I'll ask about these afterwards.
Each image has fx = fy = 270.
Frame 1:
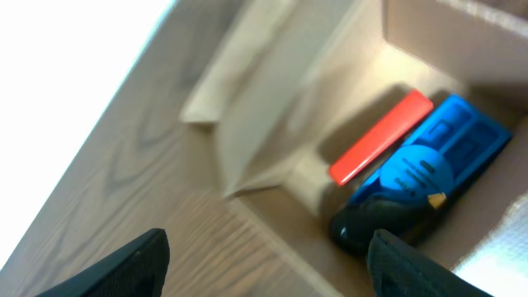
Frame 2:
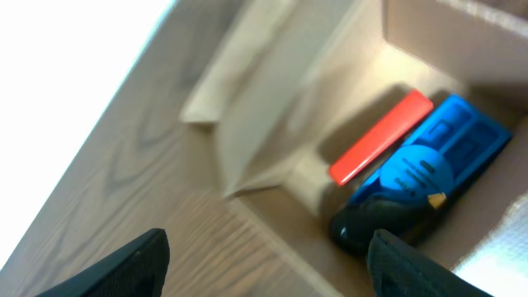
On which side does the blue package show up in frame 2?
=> right
